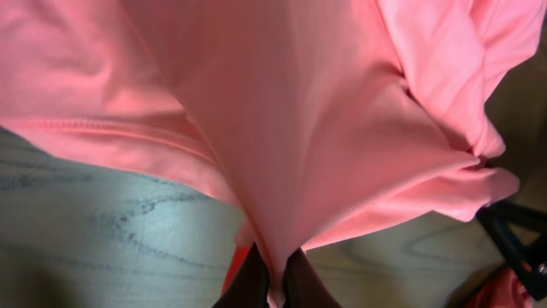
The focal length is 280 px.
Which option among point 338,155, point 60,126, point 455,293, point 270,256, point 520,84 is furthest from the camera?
point 455,293

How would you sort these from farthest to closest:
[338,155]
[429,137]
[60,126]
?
[429,137]
[338,155]
[60,126]

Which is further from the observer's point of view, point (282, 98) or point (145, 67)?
point (282, 98)

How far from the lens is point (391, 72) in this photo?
0.210 metres

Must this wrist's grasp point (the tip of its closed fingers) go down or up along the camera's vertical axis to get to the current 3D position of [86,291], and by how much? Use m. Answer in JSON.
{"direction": "down", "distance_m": 0.066}

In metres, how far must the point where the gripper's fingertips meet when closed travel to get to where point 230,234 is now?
0.138

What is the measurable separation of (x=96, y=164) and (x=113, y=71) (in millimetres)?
58

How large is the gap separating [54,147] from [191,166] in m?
0.076

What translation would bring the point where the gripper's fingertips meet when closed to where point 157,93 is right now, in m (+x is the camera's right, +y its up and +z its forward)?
(-0.068, 0.069, 0.066)

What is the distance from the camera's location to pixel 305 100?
0.614ft

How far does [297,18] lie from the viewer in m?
0.168

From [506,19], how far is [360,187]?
184 millimetres

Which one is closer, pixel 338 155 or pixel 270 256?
pixel 270 256

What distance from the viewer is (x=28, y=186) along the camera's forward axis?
15.9cm

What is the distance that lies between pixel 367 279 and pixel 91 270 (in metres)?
0.277

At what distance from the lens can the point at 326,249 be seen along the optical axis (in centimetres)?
27.4

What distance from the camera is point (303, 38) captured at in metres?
0.174

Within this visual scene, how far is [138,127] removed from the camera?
16.2 centimetres

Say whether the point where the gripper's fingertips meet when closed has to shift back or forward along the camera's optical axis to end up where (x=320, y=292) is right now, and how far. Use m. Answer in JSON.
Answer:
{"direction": "back", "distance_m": 0.036}

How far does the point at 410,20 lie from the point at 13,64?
23.3cm

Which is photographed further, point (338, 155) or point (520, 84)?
point (520, 84)

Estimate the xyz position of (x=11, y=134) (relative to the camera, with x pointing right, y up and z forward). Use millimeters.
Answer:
(-140, 11, 146)

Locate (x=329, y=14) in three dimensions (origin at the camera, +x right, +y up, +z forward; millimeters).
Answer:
(34, 89, 175)

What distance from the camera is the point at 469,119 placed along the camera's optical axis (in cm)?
24.0

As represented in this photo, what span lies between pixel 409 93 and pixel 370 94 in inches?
1.53

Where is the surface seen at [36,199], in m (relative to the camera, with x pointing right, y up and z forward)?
(-0.142, -0.027, 0.163)

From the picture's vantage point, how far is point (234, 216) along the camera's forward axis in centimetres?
21.9
